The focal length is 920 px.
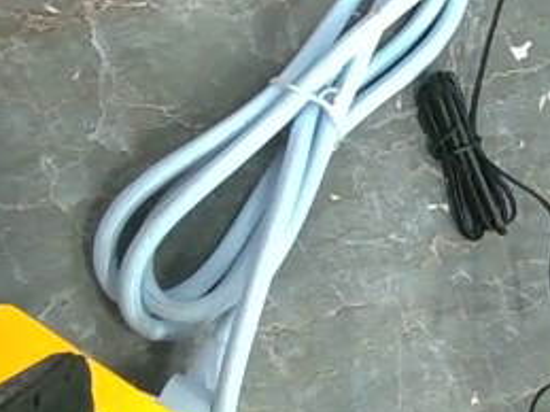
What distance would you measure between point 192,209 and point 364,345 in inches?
3.40

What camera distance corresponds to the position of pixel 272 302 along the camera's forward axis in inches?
12.55

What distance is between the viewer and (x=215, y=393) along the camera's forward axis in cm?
27.2

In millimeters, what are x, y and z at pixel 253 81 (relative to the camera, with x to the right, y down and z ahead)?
(-7, -43, 325)

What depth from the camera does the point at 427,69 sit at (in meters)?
0.352

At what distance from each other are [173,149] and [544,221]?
15.6 centimetres

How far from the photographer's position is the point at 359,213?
1.099 ft

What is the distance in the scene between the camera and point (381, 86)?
0.326 meters

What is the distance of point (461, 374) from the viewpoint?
13.57 inches

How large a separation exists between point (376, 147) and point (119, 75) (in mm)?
96

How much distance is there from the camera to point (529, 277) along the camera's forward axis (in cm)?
36.1

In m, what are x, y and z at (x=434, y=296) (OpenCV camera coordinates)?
(0.061, 0.034, 0.343)

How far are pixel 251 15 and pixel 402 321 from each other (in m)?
0.123

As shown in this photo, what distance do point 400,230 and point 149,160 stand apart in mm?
96

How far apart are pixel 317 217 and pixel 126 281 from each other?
0.255 ft

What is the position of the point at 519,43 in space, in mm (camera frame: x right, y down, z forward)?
(100, -66, 371)

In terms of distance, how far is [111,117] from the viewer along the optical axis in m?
0.304

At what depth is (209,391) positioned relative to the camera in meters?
0.277
